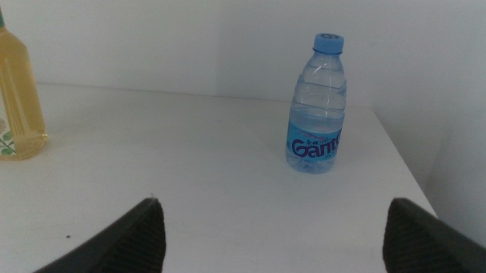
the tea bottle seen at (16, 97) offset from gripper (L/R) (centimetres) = 27 to the left
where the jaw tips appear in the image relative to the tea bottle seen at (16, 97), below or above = below
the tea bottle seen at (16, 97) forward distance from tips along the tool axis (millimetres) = 277
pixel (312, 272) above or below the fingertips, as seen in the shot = below
